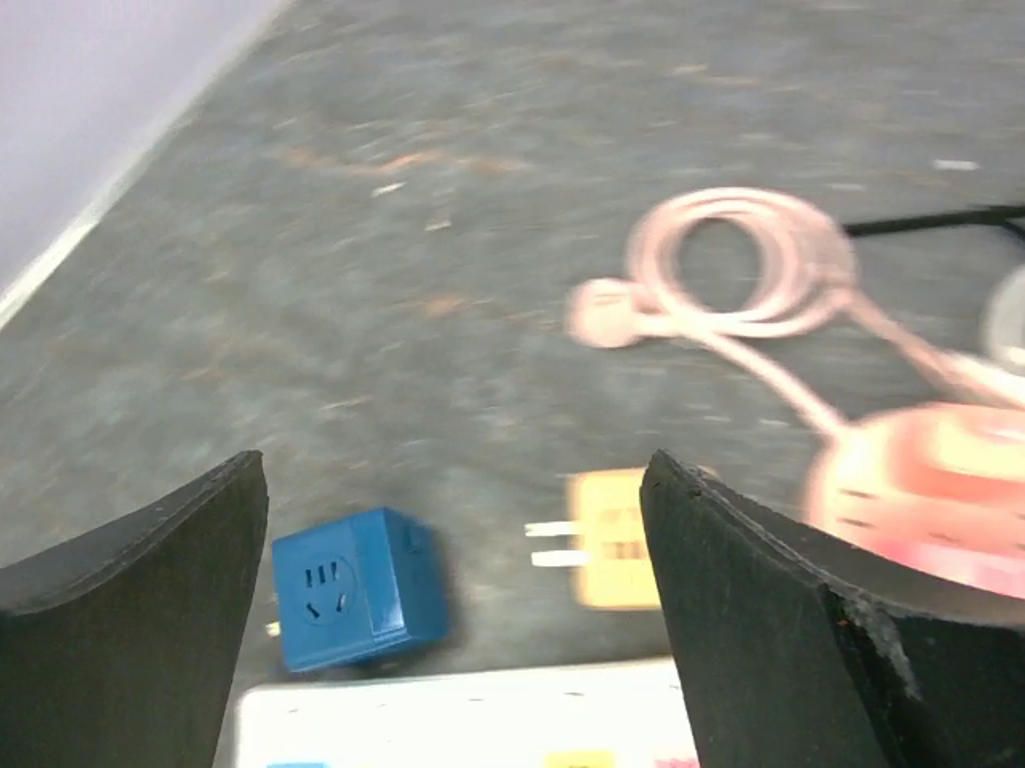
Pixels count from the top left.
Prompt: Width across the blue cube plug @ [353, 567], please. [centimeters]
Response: 7.8 cm

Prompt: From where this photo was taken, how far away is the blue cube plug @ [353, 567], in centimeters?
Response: 30.2 cm

